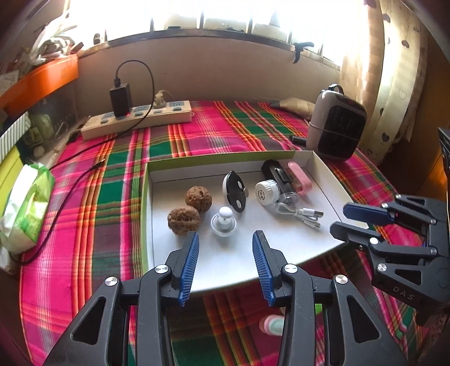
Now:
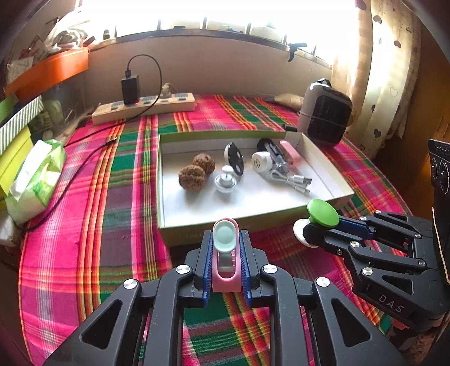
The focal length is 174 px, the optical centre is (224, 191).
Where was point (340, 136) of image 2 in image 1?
[353, 149]
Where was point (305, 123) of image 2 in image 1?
[315, 136]
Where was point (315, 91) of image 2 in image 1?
[328, 100]
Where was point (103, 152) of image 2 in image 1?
[90, 178]
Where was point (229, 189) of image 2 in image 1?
[227, 233]
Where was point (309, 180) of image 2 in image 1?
[321, 214]
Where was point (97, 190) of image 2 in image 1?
[84, 226]
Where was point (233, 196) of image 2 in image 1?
[232, 239]
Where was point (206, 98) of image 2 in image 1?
[204, 106]
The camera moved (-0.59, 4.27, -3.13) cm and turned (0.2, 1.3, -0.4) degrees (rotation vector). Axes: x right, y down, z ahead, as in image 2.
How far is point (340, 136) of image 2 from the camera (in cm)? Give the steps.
Same point in image 1: (353, 149)
Lens distortion: too large to triangulate
Depth by eye ≈ 30.6 cm
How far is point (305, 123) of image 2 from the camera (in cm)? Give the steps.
Same point in image 1: (315, 136)
Lens distortion: too large to triangulate
Depth by eye ≈ 30.5 cm
